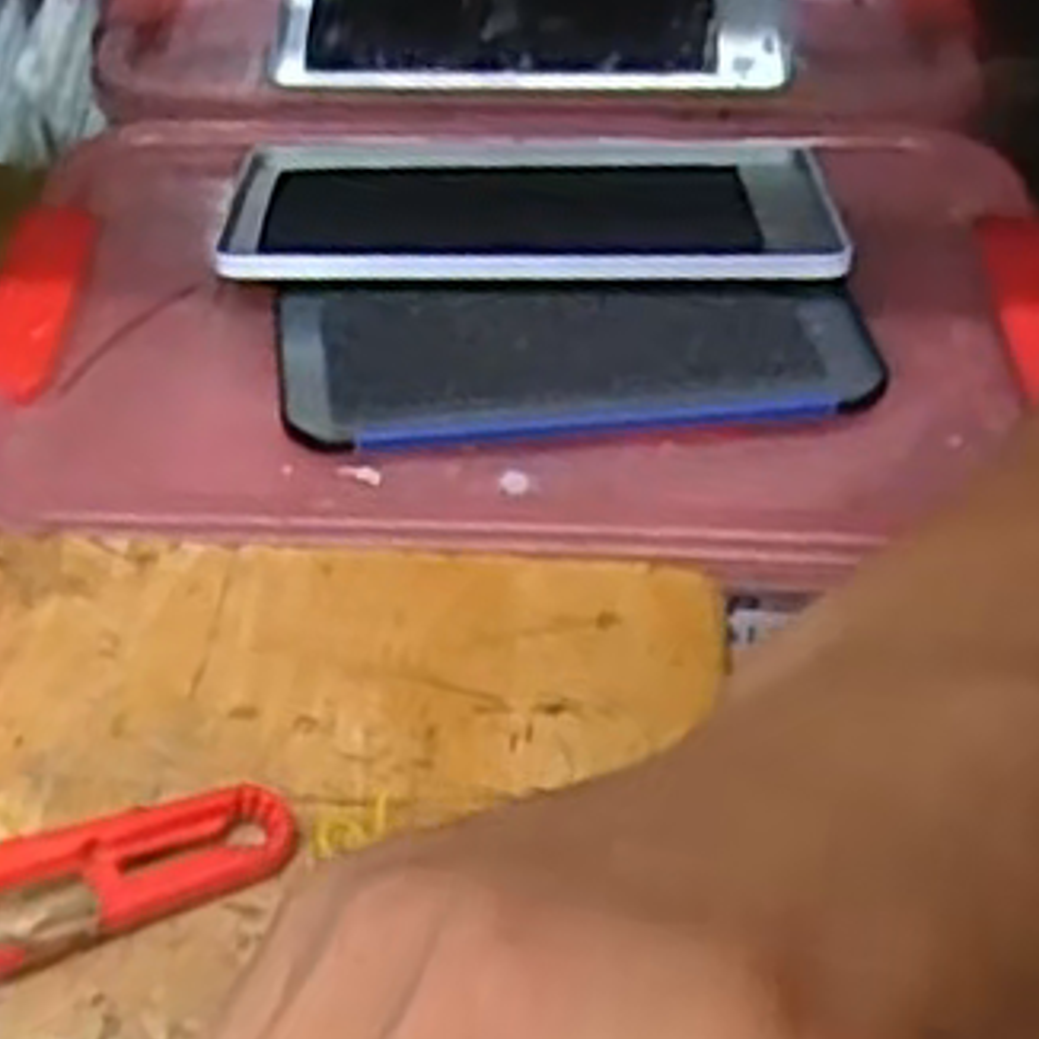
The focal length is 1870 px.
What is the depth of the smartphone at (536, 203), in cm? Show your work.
Edges: (225, 211), (842, 215)
Physical span across the view ≈ 19.2 cm
Apparent span = √((842 − 225)² + (215 − 211)²) = 617 px
Depth = focal length × physical span / apparent span = 1870 × 19.2 / 617 = 58.2 cm
